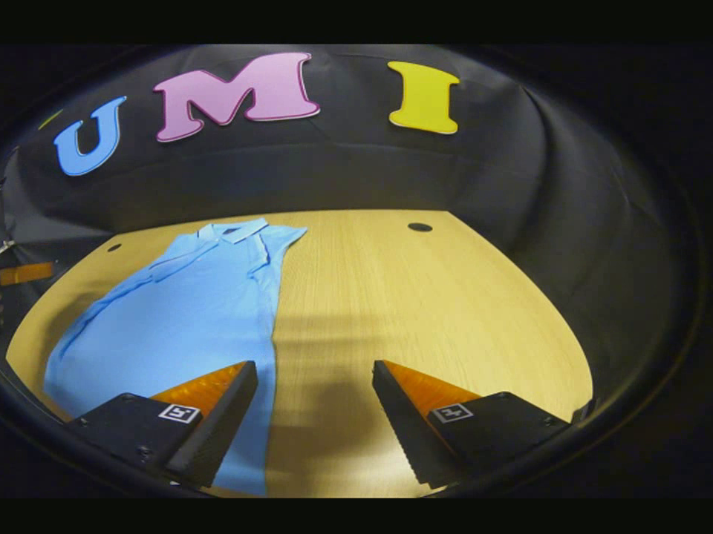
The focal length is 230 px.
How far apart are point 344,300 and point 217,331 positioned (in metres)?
0.174

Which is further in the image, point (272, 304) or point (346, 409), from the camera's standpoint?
point (272, 304)

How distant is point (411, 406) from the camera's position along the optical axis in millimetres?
83

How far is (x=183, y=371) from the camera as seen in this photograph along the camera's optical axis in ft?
0.547

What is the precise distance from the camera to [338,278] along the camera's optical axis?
34.2 centimetres

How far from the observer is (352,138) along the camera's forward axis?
1.478 feet

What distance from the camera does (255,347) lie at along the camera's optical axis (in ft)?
0.712

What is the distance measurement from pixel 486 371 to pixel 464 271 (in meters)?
0.220

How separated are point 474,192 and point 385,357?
0.626 m

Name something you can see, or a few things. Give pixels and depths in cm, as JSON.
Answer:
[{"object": "collar", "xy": [231, 231], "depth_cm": 48.7}, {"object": "shirt", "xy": [186, 311], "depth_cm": 25.1}]

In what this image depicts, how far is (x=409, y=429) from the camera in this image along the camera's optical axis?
2.91 inches

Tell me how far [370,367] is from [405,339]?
0.058 m

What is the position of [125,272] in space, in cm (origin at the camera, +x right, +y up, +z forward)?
(-53.7, 0.3, 30.5)

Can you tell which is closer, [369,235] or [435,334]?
[435,334]

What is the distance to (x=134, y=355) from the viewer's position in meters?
0.159

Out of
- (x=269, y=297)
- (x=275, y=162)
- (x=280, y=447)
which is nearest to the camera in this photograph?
(x=280, y=447)

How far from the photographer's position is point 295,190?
1.828ft

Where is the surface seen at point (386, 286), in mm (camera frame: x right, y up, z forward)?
(45, -32, 328)
